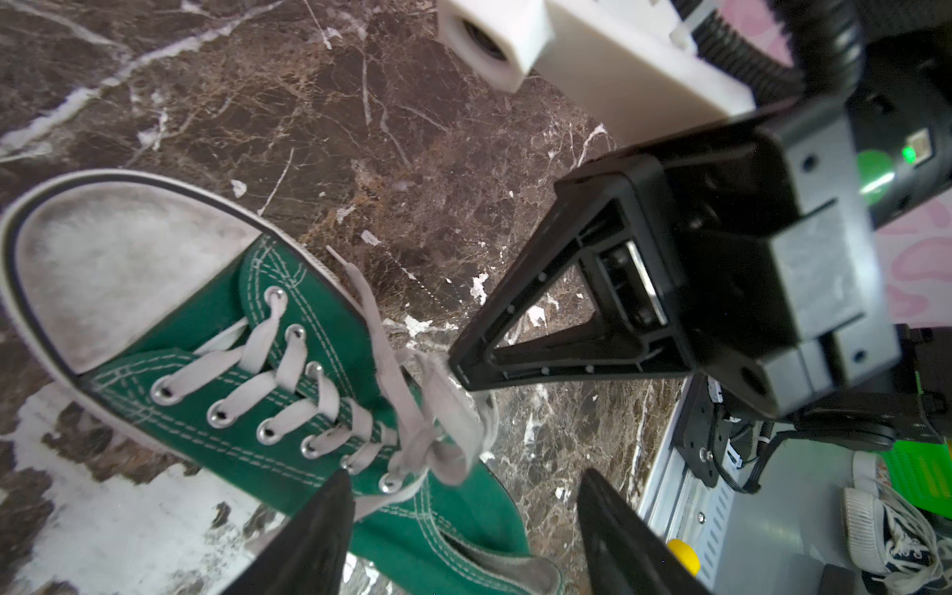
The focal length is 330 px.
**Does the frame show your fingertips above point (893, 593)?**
Yes.

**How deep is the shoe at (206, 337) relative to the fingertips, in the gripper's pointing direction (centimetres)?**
4.5 centimeters.

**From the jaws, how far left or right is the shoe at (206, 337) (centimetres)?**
9.4 centimeters to the left.

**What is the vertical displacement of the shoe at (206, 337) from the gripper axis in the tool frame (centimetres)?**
1.9 centimeters up.

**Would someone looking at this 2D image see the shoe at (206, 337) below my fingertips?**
No.

